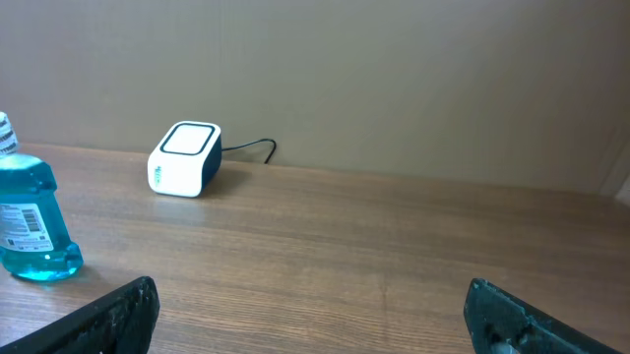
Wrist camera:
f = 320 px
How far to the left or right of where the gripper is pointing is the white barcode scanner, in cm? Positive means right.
-20.0
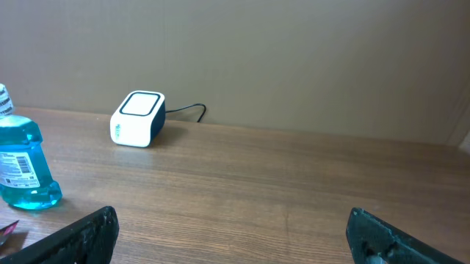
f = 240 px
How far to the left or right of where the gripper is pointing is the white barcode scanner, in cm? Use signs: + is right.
-20.0
